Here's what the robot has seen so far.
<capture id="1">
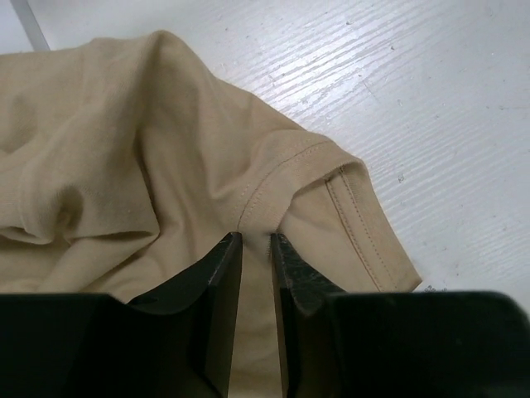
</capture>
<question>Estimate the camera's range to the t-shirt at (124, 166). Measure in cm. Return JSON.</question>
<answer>{"answer_cm": 14.3}</answer>
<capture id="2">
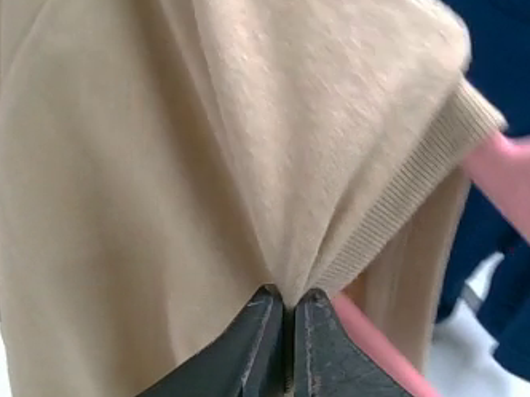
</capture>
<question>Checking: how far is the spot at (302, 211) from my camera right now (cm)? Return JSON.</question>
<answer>{"answer_cm": 13.6}</answer>
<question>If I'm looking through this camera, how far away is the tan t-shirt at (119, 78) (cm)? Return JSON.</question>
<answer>{"answer_cm": 16.5}</answer>
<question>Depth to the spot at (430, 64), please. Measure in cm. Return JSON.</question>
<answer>{"answer_cm": 13.6}</answer>
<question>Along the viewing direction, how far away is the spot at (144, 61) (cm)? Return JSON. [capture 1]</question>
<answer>{"answer_cm": 13.4}</answer>
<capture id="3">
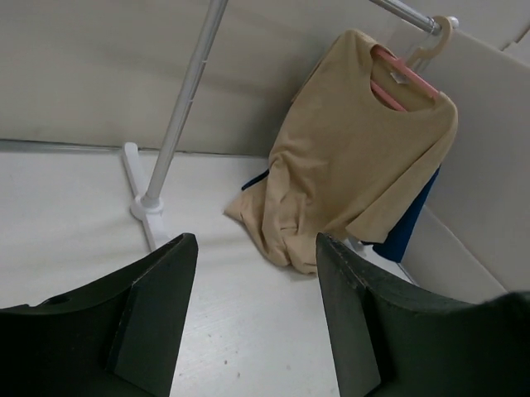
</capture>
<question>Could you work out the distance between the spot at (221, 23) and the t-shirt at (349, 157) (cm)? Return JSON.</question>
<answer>{"answer_cm": 39.1}</answer>
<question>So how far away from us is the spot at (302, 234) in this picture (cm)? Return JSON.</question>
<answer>{"answer_cm": 71.3}</answer>
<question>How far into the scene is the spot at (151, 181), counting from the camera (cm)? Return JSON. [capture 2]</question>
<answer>{"answer_cm": 16.4}</answer>
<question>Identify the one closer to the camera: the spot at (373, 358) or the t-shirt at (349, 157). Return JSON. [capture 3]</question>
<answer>{"answer": "spot at (373, 358)"}</answer>
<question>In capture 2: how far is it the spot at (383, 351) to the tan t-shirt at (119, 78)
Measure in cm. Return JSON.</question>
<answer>{"answer_cm": 10.0}</answer>
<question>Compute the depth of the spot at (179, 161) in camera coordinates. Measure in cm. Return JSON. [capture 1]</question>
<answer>{"answer_cm": 16.4}</answer>
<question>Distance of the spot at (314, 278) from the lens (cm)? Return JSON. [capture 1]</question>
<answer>{"answer_cm": 9.0}</answer>
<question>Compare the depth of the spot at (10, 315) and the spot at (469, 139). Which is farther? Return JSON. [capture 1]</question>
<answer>{"answer": "spot at (469, 139)"}</answer>
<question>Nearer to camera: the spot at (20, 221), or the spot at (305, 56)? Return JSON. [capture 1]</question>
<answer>{"answer": "spot at (20, 221)"}</answer>
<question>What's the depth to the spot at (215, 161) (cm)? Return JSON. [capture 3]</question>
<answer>{"answer_cm": 84.5}</answer>
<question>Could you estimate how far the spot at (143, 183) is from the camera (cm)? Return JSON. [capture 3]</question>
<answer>{"answer_cm": 65.0}</answer>
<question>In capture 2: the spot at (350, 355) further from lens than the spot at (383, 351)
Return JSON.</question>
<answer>{"answer": false}</answer>
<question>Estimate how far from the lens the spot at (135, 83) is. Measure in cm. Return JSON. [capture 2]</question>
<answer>{"answer_cm": 16.4}</answer>
